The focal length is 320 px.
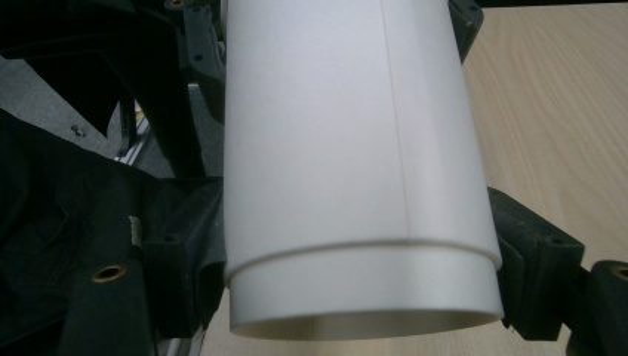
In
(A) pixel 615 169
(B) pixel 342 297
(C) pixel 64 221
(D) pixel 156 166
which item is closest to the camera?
(B) pixel 342 297

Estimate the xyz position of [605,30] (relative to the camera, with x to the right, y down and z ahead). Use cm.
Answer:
(31.1, -15.7, 34.2)

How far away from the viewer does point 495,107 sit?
11.46 inches

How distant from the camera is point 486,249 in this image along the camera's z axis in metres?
0.066

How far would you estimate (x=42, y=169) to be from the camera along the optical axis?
0.308 m

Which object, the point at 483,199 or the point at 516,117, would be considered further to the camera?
the point at 516,117

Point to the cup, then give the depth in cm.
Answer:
(348, 149), 6.3 cm

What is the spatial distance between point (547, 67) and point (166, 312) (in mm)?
387

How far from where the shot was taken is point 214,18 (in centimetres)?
12.2

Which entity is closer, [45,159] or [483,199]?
[483,199]

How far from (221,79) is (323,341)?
161mm

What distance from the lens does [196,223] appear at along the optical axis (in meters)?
0.072

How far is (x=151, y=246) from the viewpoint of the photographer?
2.50 inches

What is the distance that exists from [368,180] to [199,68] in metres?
0.068

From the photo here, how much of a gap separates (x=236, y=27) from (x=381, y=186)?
0.189 feet

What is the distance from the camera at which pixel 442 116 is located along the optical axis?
0.232 feet

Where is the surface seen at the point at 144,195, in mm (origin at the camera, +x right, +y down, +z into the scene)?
(-200, 21, 380)

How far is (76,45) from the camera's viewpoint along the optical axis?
0.296m
